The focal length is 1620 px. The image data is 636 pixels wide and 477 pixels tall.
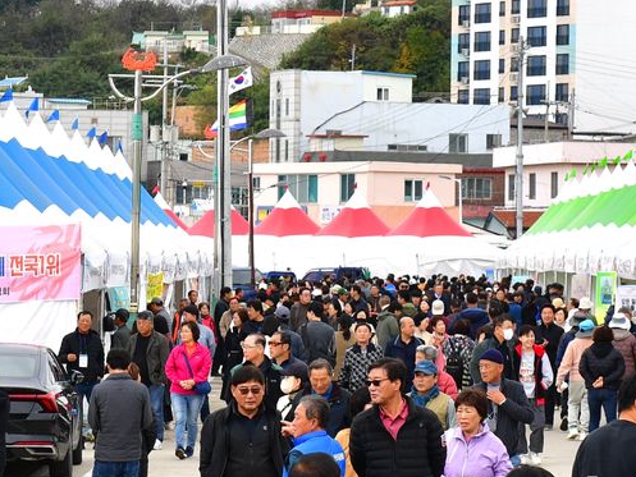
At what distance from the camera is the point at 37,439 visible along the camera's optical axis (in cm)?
1701

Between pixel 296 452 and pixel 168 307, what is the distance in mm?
29248

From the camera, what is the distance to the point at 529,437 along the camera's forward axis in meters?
20.1

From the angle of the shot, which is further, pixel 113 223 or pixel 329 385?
pixel 113 223

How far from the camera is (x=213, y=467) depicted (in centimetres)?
999

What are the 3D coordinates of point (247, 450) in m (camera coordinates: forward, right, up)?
(10.02, -0.44, -1.32)

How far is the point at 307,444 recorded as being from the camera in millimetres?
9193

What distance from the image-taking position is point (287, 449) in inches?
418

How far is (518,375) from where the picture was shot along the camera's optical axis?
1977 cm

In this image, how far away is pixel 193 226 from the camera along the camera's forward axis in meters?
58.1

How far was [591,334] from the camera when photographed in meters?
20.5

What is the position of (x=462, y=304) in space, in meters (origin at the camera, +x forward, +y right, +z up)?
(31.01, 2.78, -1.28)

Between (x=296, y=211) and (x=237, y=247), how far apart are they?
532 centimetres

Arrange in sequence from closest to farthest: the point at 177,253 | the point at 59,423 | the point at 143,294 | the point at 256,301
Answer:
1. the point at 59,423
2. the point at 256,301
3. the point at 143,294
4. the point at 177,253

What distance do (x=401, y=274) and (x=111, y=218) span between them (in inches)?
978

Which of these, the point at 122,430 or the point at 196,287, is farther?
the point at 196,287

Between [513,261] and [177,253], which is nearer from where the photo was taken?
[177,253]

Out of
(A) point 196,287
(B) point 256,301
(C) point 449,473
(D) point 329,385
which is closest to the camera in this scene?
(C) point 449,473

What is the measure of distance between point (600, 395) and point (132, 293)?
11607 mm

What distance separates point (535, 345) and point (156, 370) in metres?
4.72

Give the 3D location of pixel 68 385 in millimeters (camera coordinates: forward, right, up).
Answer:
(18106, -2789, -1645)

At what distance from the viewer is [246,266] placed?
59675 millimetres

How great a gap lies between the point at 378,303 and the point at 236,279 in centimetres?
2412
